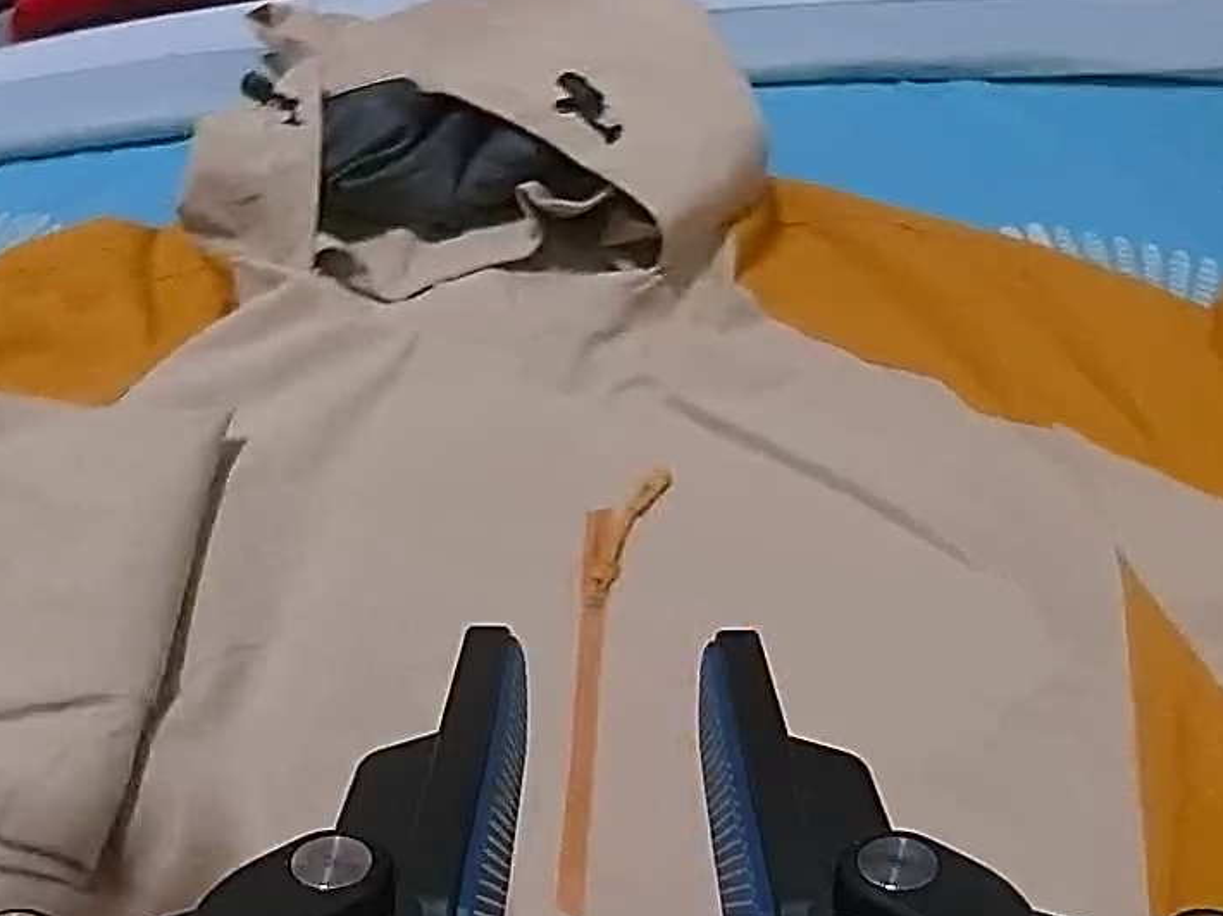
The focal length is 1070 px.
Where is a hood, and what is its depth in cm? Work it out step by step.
Location: (612, 73)
Endpoints: (191, 156), (758, 118)
Apparent size = √((758 - 191)² + (156 - 118)²) = 568 px
Actual size ≈ 23.4 cm
Distance = focal length × actual size / apparent size = 1070 × 23.4 / 568 = 44.1 cm
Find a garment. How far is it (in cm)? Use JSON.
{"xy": [1148, 601], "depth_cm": 30.4}
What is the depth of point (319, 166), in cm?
42.5
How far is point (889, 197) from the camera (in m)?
0.486
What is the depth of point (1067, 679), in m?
0.291
